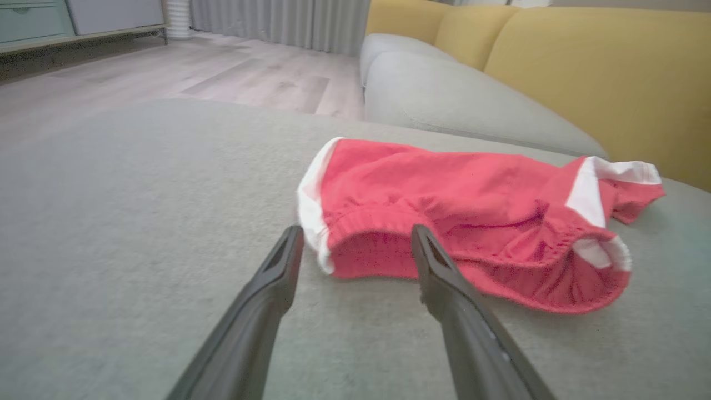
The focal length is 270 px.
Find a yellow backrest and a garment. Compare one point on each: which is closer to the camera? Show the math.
Yellow backrest: at (611, 64), depth ≈ 71.1 cm
Garment: at (514, 211), depth ≈ 21.1 cm
Depths: 21.1 < 71.1
Answer: garment
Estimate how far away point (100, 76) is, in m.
1.428
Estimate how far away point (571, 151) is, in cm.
60.4
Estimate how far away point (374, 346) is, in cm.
13.9
